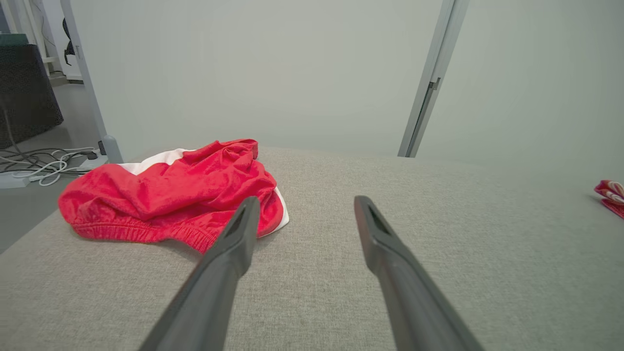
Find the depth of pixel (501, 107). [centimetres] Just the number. 73.8
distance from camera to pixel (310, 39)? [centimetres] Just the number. 64.6
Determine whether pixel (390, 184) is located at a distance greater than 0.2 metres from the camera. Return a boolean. True
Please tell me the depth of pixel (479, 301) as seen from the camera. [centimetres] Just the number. 21.2
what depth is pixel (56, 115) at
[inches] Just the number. 55.2
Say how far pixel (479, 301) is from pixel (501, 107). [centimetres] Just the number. 77.9
